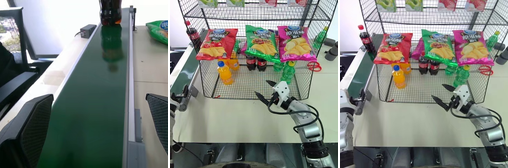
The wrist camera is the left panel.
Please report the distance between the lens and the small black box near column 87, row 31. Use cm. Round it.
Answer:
The estimated depth of the small black box near column 87, row 31 from the camera is 52 cm.
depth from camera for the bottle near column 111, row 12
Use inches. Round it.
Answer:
The depth of the bottle near column 111, row 12 is 15 in.
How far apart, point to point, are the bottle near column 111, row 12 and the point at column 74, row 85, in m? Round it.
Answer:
The 3D distance between the bottle near column 111, row 12 and the point at column 74, row 85 comes to 0.29 m.
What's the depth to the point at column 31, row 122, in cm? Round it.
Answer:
From the lens, the point at column 31, row 122 is about 7 cm away.
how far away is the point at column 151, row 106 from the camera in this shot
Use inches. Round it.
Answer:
The estimated depth of the point at column 151, row 106 from the camera is 4 in.
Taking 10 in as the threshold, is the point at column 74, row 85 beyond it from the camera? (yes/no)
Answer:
no
